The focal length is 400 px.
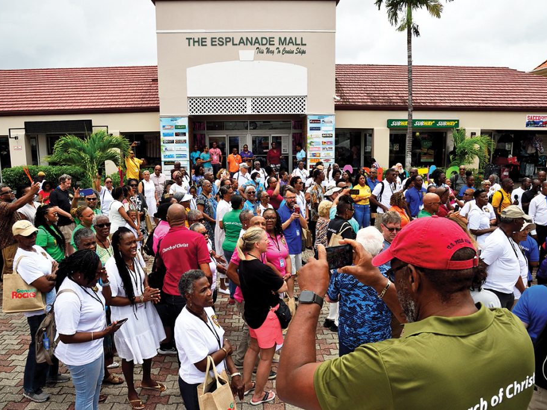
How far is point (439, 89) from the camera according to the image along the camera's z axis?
20.1 metres

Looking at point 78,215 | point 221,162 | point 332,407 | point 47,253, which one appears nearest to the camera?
point 332,407

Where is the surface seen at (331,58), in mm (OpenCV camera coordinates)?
(2323, -5848, 16159)

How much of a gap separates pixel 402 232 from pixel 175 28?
53.6 feet

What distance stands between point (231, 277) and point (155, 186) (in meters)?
9.16

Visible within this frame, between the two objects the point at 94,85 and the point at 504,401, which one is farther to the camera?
the point at 94,85

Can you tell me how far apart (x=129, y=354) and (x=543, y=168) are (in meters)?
21.3

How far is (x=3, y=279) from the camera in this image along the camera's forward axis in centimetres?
416

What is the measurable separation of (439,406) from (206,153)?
52.4 feet

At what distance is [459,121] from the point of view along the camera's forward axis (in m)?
18.7

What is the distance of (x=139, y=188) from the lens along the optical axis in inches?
413

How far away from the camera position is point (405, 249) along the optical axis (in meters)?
1.53

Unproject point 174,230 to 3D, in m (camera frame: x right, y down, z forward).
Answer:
(-1.11, 0.28, 4.54)

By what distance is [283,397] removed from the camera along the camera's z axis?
1.51 m

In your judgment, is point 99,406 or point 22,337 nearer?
point 99,406

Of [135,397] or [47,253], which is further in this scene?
[47,253]

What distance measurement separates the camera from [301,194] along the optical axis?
8.83 meters

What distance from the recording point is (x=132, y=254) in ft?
13.1

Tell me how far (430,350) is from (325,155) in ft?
52.4

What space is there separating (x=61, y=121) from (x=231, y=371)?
17.6 m

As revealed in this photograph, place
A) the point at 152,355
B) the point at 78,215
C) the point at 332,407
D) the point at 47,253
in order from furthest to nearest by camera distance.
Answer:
the point at 78,215, the point at 47,253, the point at 152,355, the point at 332,407

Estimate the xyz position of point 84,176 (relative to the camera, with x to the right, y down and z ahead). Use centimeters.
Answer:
(-664, -100, 1423)

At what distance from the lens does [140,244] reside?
8.46 m
